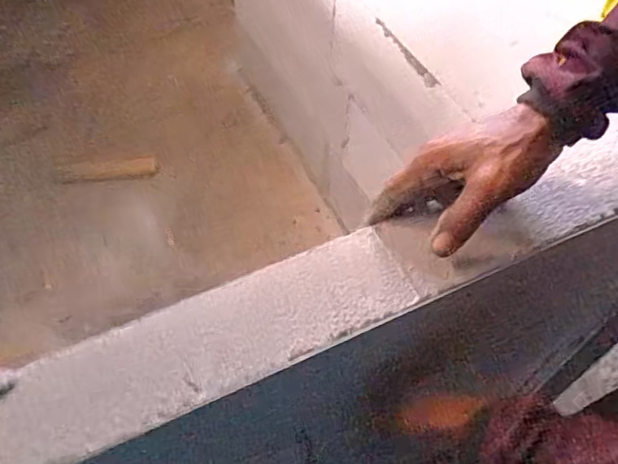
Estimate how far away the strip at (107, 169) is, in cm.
152.5
